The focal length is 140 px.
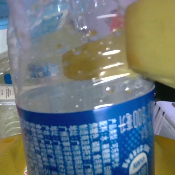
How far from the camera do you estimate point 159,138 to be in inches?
3.23

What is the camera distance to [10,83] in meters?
0.363

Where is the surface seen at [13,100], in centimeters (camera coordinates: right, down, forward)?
(-17.6, 3.1, 33.5)

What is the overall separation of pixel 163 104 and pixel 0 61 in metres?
0.665

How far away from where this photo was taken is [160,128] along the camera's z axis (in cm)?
62.6

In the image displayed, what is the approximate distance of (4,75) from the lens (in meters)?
0.367

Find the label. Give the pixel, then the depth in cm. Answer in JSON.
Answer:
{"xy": [85, 138], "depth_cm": 5.2}

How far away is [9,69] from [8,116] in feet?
0.424

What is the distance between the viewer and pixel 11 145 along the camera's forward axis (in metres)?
0.076

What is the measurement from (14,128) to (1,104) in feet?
0.244

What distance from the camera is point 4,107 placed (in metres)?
0.369

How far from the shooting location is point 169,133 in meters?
0.642

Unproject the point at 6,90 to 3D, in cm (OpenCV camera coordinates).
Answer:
(-19.1, 0.8, 33.3)

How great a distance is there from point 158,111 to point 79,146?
699 mm

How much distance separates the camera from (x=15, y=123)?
366mm
